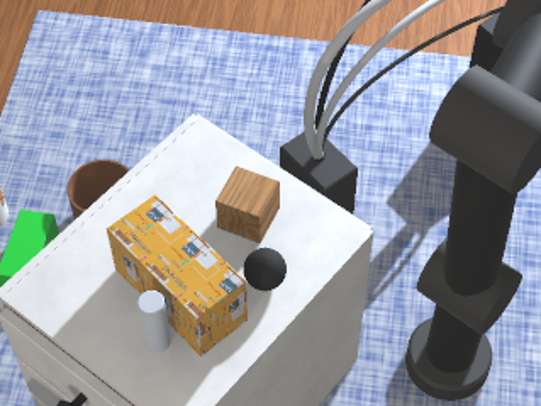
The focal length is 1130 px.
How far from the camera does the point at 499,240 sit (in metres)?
1.097

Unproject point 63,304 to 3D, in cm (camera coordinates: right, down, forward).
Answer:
(-20.3, 10.0, 111.6)

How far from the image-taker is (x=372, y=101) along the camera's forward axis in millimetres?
1642

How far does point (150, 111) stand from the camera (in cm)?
163.1

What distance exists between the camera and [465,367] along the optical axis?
1.348 m

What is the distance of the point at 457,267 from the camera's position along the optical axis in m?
1.155

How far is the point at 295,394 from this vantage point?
4.131 feet

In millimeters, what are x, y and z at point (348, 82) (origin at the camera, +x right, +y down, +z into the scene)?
(89, -138, 1292)

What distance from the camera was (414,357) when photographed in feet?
4.469

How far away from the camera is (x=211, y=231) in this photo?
116.6 centimetres

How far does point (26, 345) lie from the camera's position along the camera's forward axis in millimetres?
1133
